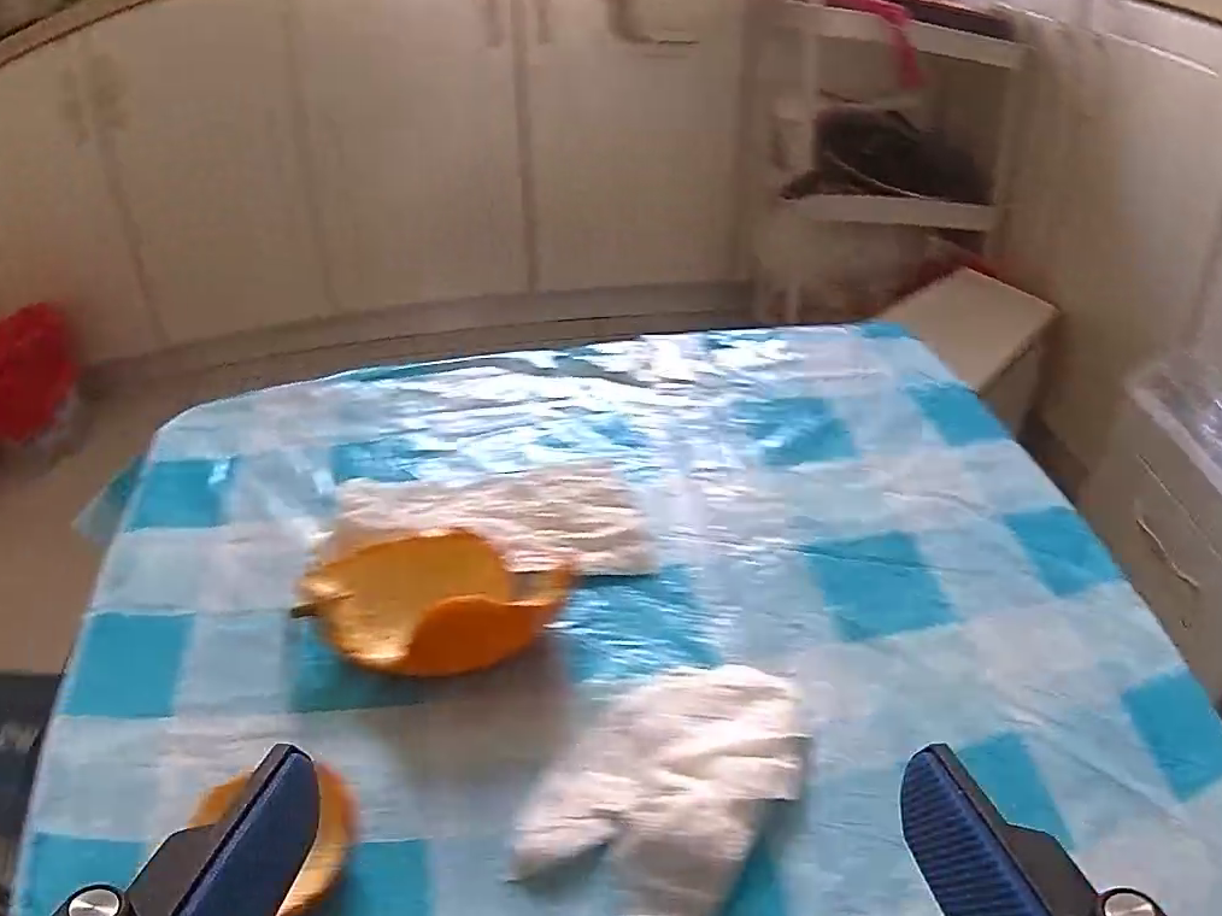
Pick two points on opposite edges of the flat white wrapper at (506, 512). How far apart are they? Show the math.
Real size ≈ 13.7 cm
Edges: (340, 501), (646, 522)
Size in pixels = √((646 − 340)² + (522 − 501)²) = 307 px
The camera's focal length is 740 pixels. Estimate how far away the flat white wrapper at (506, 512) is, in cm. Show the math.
Depth = focal length × real size / size in pixels = 740 × 13.7 / 307 = 33.0 cm
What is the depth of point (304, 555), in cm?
32.5
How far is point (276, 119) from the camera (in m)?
0.97
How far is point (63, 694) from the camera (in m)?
0.26
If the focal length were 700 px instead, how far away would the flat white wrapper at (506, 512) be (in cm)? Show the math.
Depth = focal length × real size / size in pixels = 700 × 13.7 / 307 = 31.2 cm
